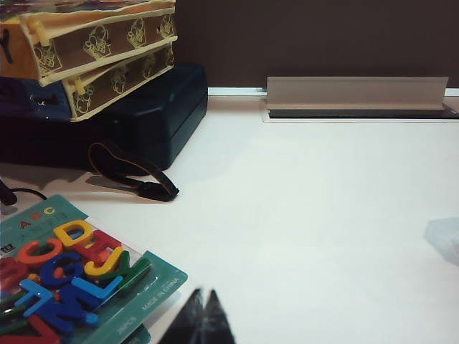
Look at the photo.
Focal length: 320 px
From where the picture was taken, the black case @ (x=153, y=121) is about 16.0 in away.
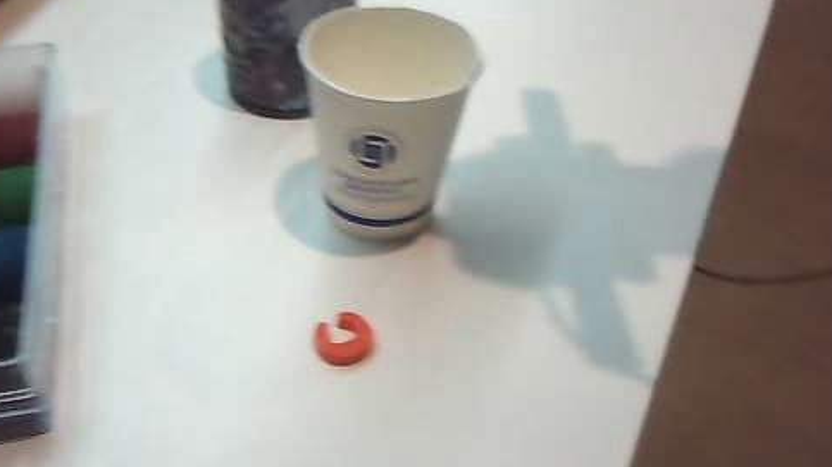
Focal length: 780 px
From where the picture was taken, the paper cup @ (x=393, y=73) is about 14.0 in away.
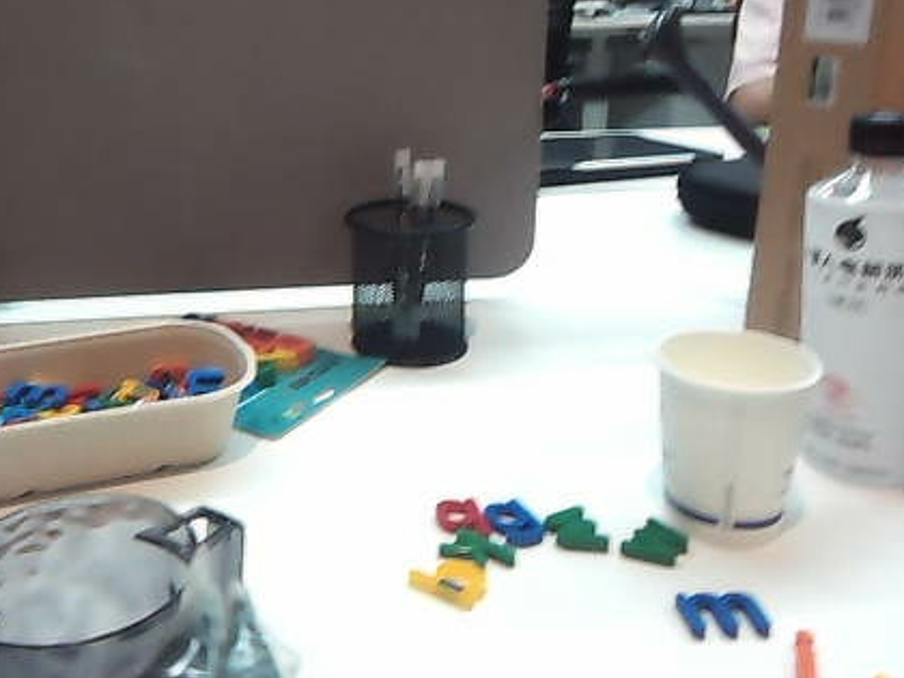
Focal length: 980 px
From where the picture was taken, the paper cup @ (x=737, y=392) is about 16.8 in away.
